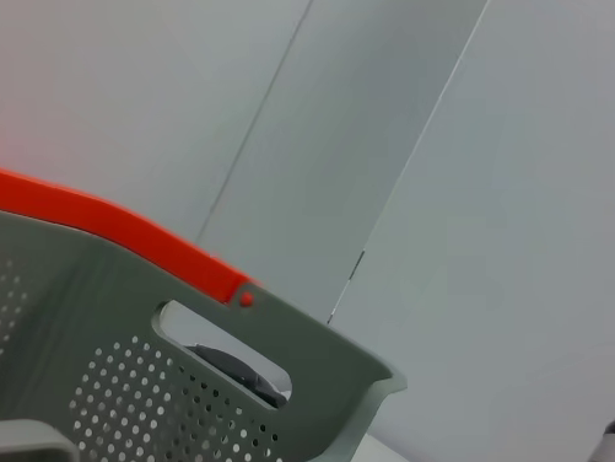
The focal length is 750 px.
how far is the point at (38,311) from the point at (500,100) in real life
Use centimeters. Approximately 65.9 centimetres.
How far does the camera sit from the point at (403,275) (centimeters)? Approximately 99.9 centimetres.
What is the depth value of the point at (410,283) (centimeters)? Approximately 99.2 centimetres.
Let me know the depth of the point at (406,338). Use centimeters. Approximately 98.7 centimetres.
